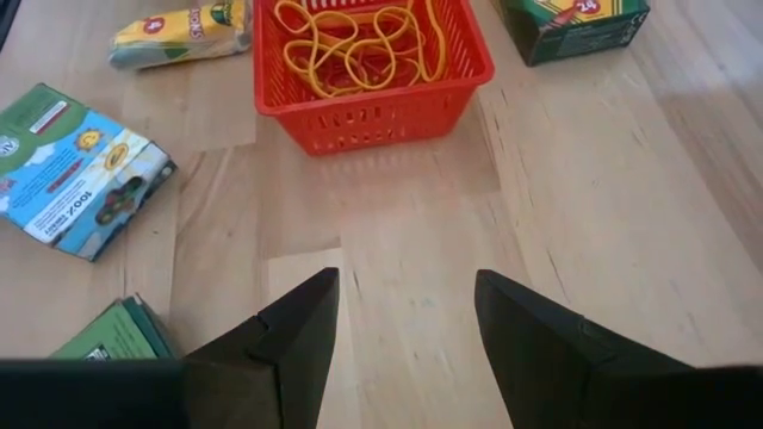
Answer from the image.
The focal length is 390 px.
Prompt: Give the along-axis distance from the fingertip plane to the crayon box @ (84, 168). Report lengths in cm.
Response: 10.8 cm.

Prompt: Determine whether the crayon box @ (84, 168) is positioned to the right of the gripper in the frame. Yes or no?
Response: No.

